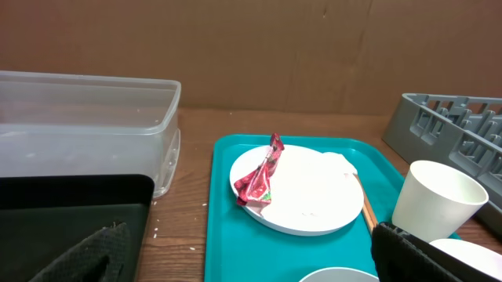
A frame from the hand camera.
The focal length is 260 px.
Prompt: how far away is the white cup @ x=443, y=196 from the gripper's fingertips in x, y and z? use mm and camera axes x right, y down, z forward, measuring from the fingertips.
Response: (197, 22, 163)

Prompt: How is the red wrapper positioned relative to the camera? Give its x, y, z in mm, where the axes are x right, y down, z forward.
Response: (0, 55, 312)

